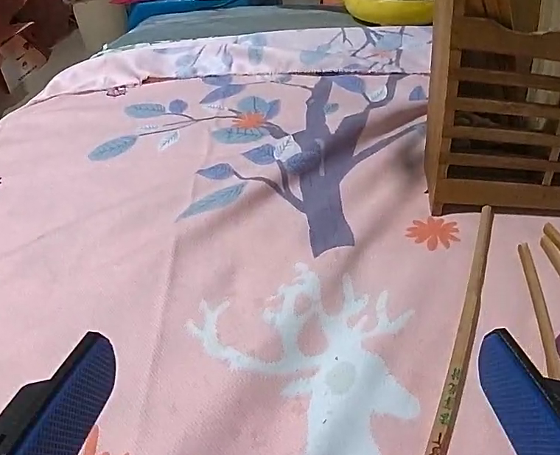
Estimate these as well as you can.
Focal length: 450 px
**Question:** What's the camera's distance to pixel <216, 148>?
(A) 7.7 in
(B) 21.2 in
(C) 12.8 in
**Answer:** C

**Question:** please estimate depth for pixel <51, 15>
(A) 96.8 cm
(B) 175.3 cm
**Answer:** B

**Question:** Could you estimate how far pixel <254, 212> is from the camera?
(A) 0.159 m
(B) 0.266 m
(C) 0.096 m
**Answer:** B

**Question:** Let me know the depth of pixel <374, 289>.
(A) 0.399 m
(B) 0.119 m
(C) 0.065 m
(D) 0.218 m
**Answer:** D

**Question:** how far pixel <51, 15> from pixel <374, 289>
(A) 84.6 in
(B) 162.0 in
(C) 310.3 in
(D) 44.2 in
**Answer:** A

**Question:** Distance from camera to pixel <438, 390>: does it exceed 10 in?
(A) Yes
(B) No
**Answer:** B

